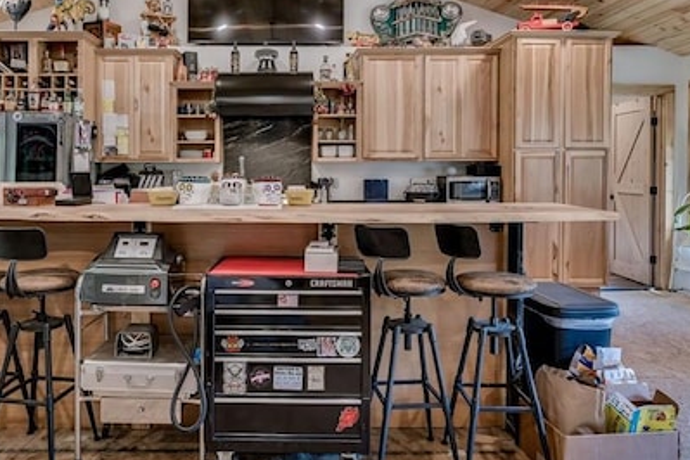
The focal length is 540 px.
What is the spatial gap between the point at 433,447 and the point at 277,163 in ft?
10.7

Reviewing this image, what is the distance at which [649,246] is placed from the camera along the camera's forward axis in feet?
21.6

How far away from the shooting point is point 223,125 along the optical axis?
521cm

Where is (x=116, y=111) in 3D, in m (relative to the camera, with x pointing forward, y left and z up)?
(4.90, 2.22, 1.15)

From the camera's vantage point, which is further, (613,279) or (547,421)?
(613,279)

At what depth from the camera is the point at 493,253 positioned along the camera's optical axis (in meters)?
2.85

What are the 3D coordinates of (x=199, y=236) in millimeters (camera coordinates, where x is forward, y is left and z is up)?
(2622, 732, -28)

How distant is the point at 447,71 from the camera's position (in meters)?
5.13

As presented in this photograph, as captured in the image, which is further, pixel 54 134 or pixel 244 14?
pixel 244 14

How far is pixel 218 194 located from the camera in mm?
2512

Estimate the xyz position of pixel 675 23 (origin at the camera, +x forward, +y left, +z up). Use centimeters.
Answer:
(522, -303, 194)

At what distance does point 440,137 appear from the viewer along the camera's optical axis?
5.20m

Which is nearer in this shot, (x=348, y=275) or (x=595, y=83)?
(x=348, y=275)

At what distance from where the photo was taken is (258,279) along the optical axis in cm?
225

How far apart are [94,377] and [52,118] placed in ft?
9.22

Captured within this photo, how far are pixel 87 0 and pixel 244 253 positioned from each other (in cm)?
368

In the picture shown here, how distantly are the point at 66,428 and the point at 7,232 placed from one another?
1147 millimetres

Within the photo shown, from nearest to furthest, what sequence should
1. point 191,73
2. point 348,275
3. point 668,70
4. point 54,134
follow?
point 348,275 → point 54,134 → point 191,73 → point 668,70

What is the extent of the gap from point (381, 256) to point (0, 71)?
419cm

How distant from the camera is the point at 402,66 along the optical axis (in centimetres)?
510

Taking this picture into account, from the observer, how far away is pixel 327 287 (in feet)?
7.46

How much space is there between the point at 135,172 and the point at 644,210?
5.72 meters

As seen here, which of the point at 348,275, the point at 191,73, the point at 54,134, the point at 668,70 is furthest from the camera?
the point at 668,70
